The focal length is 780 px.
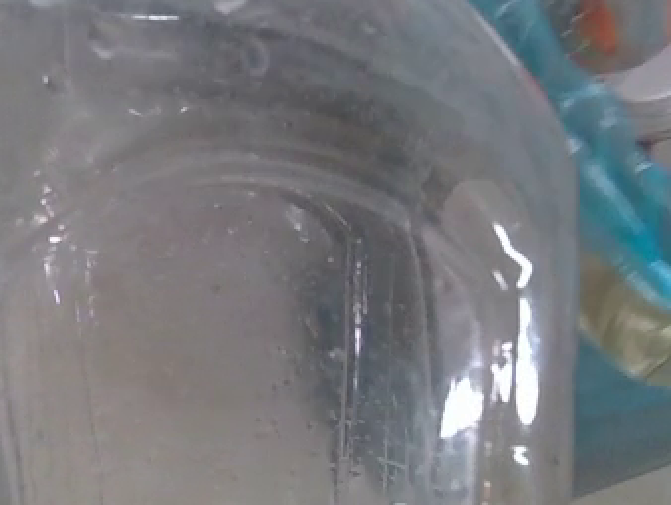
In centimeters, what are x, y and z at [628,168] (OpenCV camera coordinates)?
(8.6, -2.5, 24.6)

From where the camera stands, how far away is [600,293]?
0.866 feet

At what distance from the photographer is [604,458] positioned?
0.38 m

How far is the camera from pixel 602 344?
0.28 meters

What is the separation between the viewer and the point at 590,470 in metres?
0.40

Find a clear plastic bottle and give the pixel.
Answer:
(207, 321)

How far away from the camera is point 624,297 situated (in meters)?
0.26

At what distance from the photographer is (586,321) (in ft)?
0.90

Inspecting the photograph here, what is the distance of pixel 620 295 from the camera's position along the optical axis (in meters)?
0.26

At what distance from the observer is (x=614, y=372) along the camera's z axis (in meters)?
0.31

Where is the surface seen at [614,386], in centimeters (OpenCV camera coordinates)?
(10.7, 5.2, 31.7)
